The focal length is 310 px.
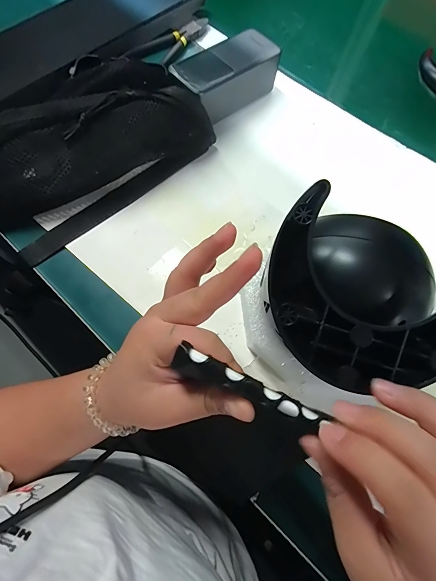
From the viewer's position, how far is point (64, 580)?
17.7 centimetres

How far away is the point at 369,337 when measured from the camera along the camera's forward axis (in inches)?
6.56

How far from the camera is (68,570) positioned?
0.182 m

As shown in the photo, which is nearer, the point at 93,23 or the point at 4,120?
the point at 4,120

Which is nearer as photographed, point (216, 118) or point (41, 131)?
point (41, 131)

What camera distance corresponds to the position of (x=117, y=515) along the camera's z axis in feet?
0.731

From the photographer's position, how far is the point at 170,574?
0.687 feet

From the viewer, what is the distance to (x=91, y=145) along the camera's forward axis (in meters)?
0.311

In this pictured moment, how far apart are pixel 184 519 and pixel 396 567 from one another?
0.240 m

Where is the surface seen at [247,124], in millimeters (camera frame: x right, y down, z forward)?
(35, -199, 376)

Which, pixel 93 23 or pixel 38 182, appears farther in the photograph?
pixel 93 23

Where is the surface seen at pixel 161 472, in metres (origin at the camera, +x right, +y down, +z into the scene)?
(-0.068, 0.218, 0.376)

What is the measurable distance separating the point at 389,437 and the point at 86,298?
26.7 cm

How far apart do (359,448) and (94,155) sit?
1.066 ft

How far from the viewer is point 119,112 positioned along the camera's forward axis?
30.9 cm

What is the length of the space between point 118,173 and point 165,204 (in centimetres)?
5.8

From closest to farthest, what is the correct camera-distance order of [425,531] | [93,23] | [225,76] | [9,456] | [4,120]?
[425,531], [9,456], [4,120], [225,76], [93,23]

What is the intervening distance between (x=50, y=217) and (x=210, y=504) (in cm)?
37.0

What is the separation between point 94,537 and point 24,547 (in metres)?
0.039

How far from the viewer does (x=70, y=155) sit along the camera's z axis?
31.0 centimetres

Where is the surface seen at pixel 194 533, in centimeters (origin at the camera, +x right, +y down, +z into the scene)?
(-2.3, 23.2, 29.9)

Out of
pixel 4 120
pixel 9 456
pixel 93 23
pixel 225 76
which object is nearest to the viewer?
pixel 9 456

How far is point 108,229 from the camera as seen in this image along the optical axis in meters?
0.324
